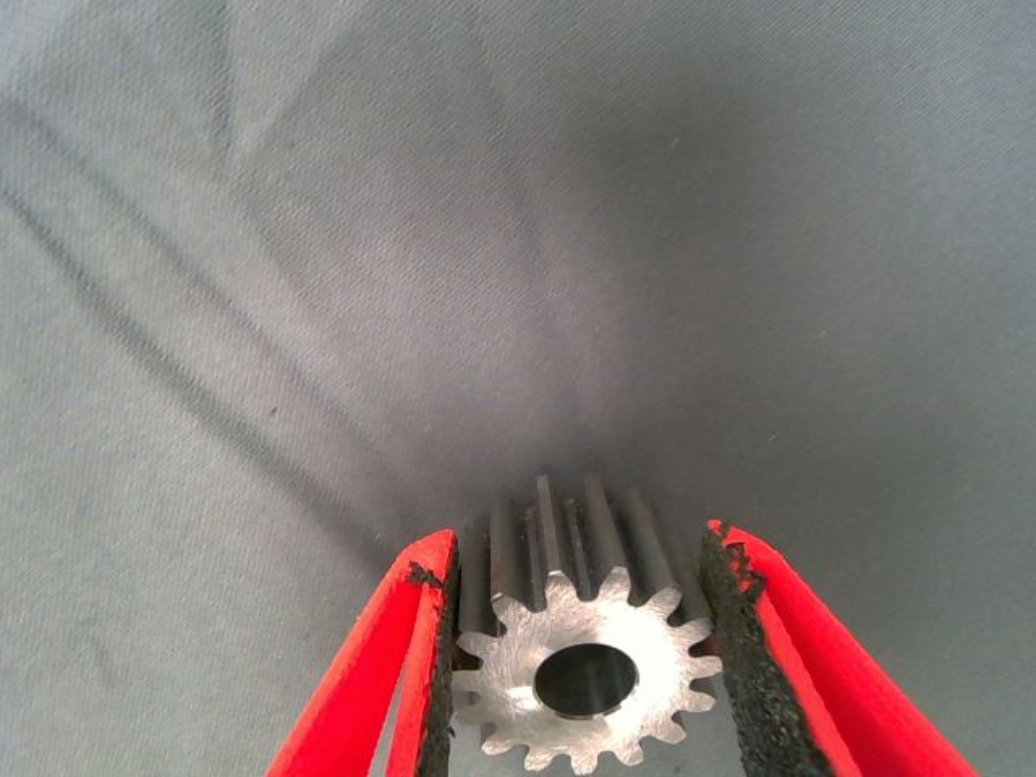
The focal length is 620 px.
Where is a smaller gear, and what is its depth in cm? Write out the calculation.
Pixel: (575, 649)
Edges: (459, 617), (709, 633)
Size in pixels = √((709 − 459)² + (633 − 617)²) = 251 px
Actual size ≈ 3.4 cm
Distance = focal length × actual size / size in pixels = 620 × 3.4 / 251 = 8.4 cm
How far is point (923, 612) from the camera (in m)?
0.13
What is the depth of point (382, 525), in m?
0.11
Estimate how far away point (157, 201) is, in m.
0.09
